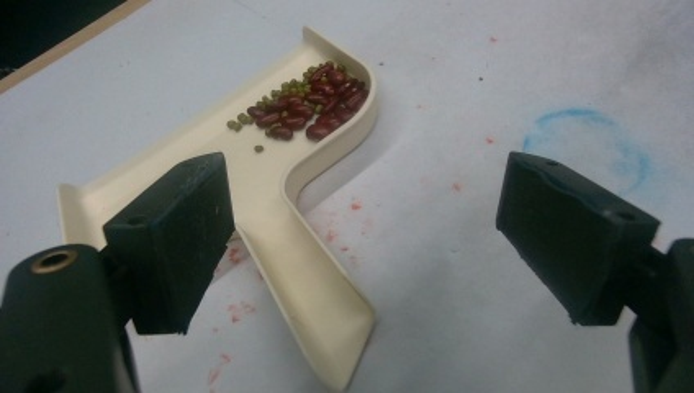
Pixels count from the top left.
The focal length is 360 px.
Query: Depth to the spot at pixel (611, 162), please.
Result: Somewhere near 0.146 m.
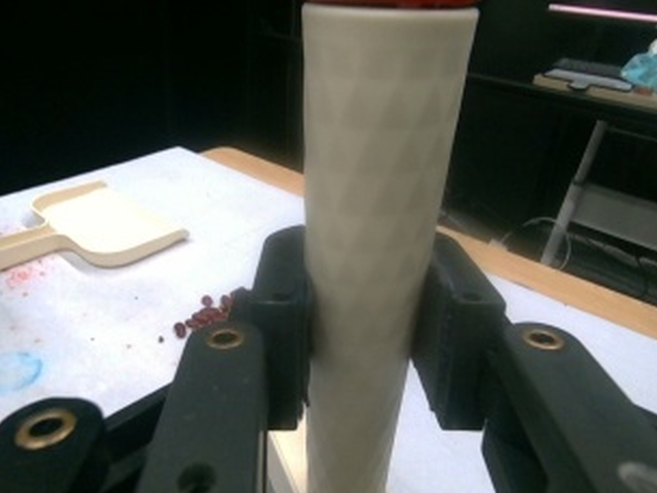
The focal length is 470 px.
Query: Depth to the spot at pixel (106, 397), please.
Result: Somewhere near 0.321 m.
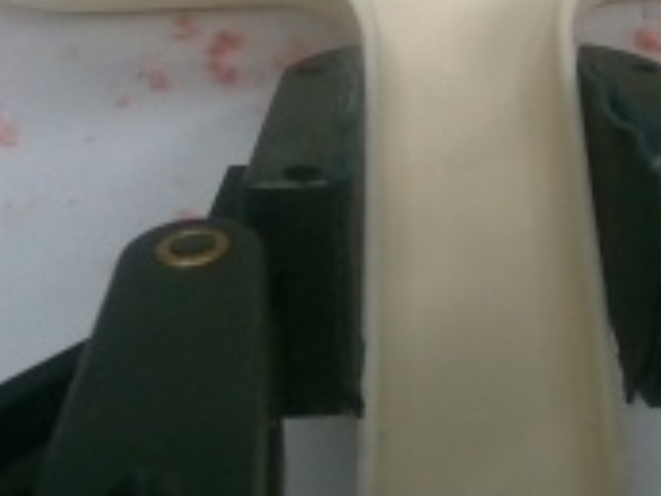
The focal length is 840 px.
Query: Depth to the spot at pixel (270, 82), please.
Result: Somewhere near 0.121 m.
